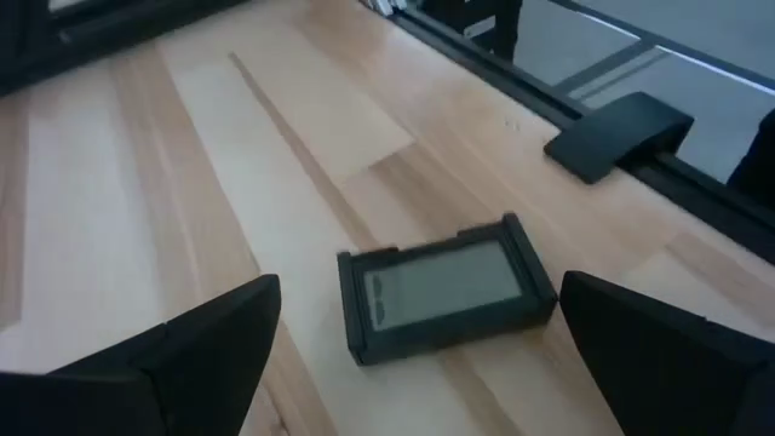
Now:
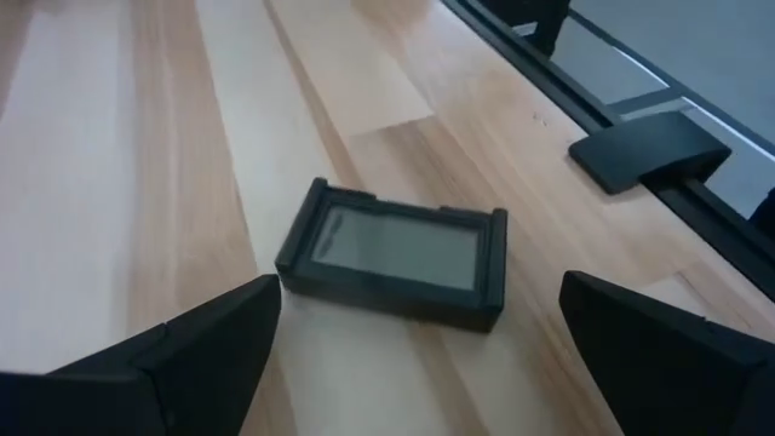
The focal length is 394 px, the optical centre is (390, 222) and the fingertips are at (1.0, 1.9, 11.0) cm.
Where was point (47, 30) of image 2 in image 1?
[45, 131]
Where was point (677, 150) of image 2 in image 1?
[645, 130]
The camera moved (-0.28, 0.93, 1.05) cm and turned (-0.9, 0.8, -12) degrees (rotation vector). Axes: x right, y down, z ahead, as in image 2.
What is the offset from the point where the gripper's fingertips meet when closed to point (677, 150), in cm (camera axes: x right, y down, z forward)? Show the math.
Same point in image 1: (645, 130)
Lens distortion: small
Corrected for the turn = (645, 130) rotated by (0.9, -0.8, 12) degrees = (652, 179)
Parallax in y = 179 - 150 = 29 px
Pixels from centre = 179 - 222 = -43 px
Depth = (focal length * move down - pixels from centre * move ahead) / parallax = (394 * 0.93 - (-43) * 1.05) / 29 = (366.42 - (-45.15)) / 29 = 411.57 / 29 = 14.2 cm
Right of the camera: about 10.5 cm
Down from the camera: about -2.6 cm
From the fingertips = (right, down, depth) - fingertips = (10.5, -2.6, 14.2) - (1.0, 1.9, 11.0) = (9.5, -4.5, 3.2) cm
Between the fingers? no
